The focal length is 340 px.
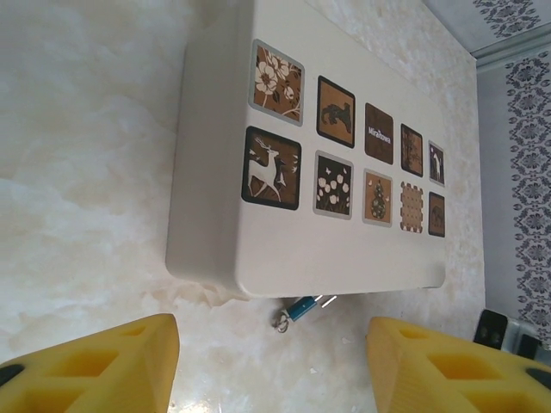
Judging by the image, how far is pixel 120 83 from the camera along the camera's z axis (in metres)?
0.213

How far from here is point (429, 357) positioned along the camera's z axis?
0.069 m

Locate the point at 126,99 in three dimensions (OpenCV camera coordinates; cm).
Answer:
(-9.2, -7.0, 21.5)

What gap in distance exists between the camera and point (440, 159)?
32.5cm

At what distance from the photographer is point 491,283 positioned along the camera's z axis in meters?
0.679

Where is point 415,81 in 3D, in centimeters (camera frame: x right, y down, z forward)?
(21.4, -18.8, 49.3)

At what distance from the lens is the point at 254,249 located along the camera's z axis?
0.552 feet

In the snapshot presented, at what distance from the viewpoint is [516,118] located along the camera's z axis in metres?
0.681

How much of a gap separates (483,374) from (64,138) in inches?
8.45

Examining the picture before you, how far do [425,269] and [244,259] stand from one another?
7.75 inches

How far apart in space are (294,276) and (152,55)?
0.573ft

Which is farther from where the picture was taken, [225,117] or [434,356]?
[225,117]

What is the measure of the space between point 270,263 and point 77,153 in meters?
0.129

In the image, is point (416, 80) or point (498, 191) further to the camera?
point (498, 191)

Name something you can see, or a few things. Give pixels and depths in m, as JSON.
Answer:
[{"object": "padlock", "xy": [301, 308], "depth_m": 0.281}]

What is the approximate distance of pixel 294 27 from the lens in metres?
0.198

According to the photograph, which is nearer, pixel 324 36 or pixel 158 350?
pixel 158 350

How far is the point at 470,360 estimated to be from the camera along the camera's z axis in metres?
0.070
